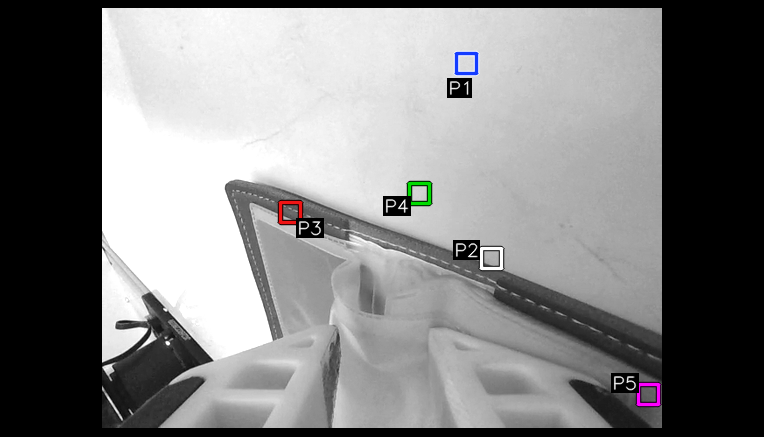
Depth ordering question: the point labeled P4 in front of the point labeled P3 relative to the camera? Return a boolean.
true
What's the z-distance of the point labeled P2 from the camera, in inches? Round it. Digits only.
3
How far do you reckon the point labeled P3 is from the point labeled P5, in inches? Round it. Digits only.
4
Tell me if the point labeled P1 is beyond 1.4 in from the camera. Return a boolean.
true
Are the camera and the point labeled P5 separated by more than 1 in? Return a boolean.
true
